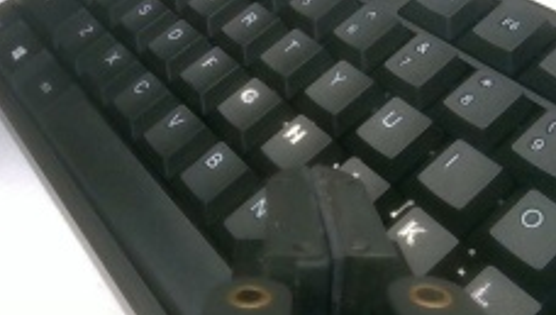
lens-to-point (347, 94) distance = 0.137 metres.
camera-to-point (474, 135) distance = 0.125 metres.
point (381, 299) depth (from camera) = 0.073 metres.
